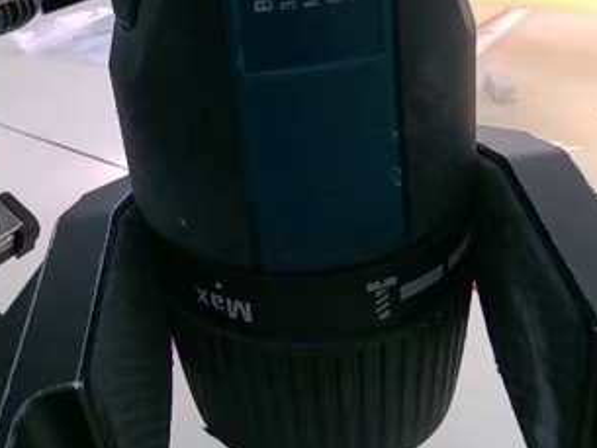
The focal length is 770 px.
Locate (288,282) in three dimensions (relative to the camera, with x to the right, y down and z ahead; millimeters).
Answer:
(-1, 6, 76)

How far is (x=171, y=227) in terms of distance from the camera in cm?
7.8

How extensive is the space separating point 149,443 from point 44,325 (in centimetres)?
1.9

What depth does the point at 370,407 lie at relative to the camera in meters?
0.09

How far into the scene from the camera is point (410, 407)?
91mm

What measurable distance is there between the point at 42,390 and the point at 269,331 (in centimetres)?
2.6

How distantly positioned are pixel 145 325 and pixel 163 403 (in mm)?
10

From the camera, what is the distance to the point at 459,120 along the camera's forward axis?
7.5cm

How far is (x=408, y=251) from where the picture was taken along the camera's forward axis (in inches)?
3.04

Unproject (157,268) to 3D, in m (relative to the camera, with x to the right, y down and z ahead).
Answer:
(-0.016, 0.005, 0.086)

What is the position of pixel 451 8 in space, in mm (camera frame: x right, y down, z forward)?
(14, -19, 68)

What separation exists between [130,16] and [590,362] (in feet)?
0.16

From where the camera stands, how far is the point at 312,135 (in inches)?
2.69

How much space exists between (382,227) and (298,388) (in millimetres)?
22

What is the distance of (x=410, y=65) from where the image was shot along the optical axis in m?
0.07

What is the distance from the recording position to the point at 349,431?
0.295 ft

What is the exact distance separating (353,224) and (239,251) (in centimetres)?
1.1

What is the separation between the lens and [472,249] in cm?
8.9
